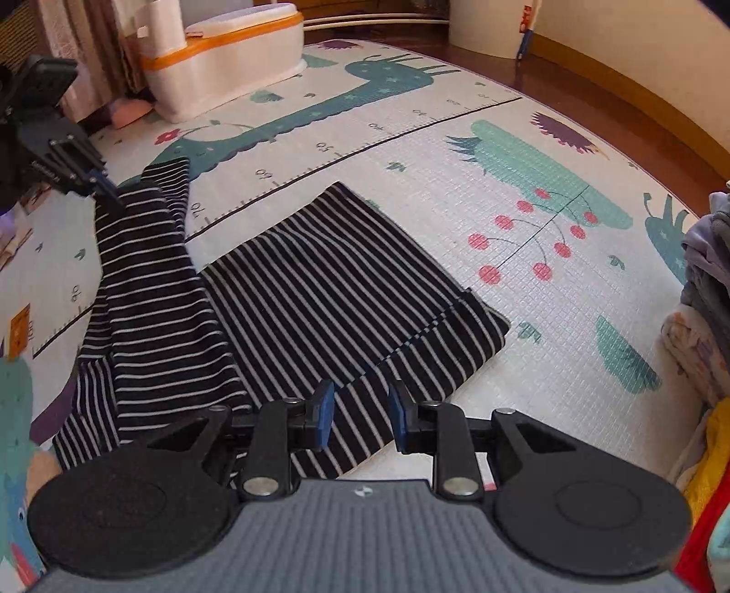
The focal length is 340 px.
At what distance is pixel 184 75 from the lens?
0.499 meters

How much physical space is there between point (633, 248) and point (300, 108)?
1.969 ft

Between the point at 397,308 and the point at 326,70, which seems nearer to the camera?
the point at 397,308

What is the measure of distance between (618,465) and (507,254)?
32.3 centimetres

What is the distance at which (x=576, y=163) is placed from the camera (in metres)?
0.457

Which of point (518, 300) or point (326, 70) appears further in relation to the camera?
point (326, 70)

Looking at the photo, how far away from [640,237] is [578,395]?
305mm

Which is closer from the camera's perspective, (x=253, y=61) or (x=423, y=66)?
(x=253, y=61)

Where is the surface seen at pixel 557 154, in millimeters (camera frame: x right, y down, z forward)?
(339, -261, 468)

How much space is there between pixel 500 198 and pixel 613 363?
0.245 metres

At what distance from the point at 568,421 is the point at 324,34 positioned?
1305mm

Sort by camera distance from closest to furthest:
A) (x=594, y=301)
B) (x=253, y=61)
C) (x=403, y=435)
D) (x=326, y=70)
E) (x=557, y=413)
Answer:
(x=403, y=435), (x=557, y=413), (x=594, y=301), (x=253, y=61), (x=326, y=70)

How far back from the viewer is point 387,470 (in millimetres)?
231

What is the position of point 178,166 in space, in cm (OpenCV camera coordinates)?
(-28.1, -21.8, 44.0)

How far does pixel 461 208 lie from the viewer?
1.258 feet

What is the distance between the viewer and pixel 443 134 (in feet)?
1.590

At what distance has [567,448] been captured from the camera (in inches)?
2.56

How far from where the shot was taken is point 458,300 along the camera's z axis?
10.92 inches

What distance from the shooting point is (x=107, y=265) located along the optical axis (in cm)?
26.2

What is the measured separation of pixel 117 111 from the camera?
1.926 ft

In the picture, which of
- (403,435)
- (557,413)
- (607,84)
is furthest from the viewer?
(607,84)

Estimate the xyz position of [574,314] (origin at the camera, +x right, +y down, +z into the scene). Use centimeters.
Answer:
(22.0, 0.8, 29.9)

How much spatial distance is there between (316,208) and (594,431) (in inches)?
14.24
